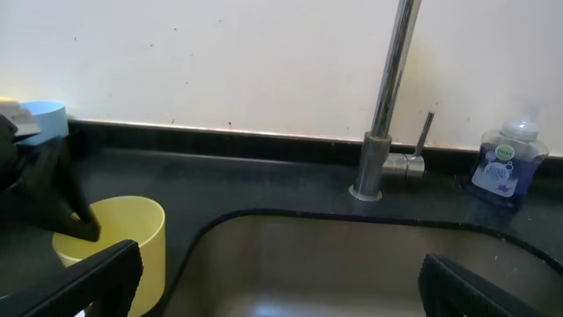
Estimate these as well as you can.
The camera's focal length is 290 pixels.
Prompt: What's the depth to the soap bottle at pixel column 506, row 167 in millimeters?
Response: 422 millimetres

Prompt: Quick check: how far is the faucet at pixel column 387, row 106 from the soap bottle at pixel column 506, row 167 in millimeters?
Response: 213 millimetres

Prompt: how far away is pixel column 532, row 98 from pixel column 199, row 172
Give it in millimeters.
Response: 570 millimetres

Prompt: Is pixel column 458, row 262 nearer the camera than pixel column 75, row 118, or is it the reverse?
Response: pixel column 458, row 262

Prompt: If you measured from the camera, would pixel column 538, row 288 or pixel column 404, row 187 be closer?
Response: pixel column 538, row 288

